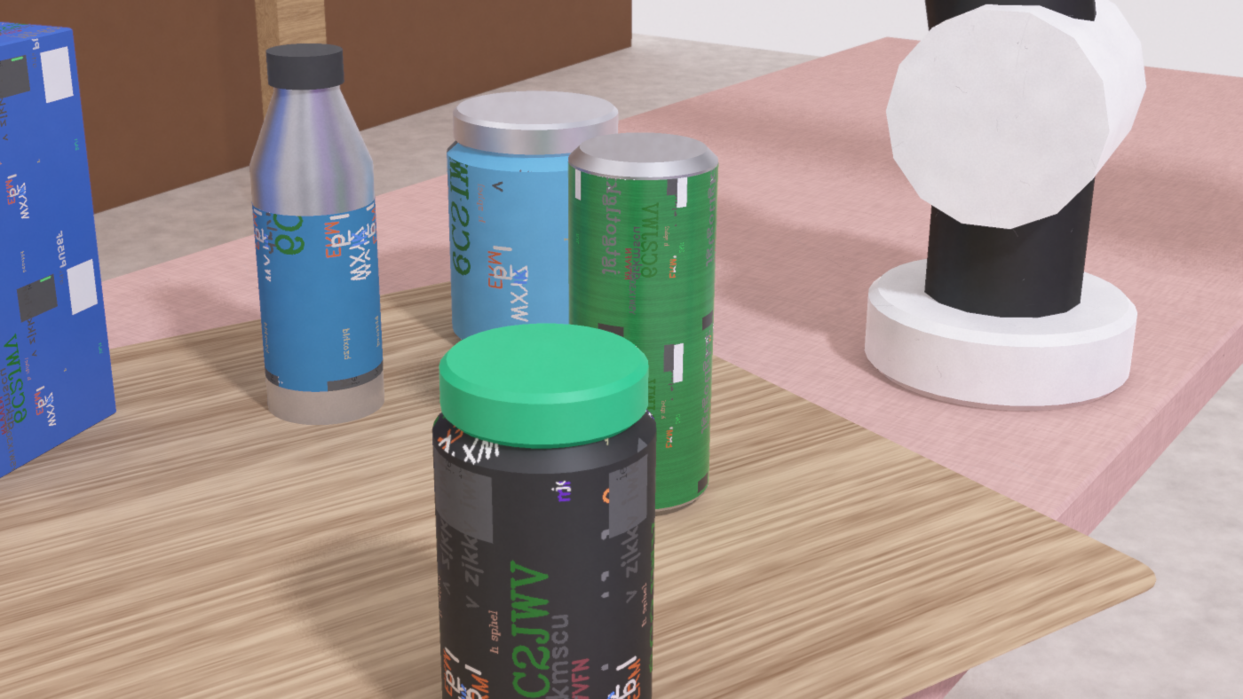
<question>How much distance separates the camera from the jar at [514, 204]? Use cm. Tell me briefly.</question>
<answer>That's 69.7 cm.</answer>
<question>Which object lies further away from the lens, the surface at [1219, 676] or the can at [652, 282]? Tell me briefly.</question>
<answer>The surface at [1219, 676] lies farther out.</answer>
<question>What's the 3D distance the jar at [514, 204] to the bottle at [316, 245]? Use cm. Tell me briefly.</question>
<answer>~10.2 cm</answer>
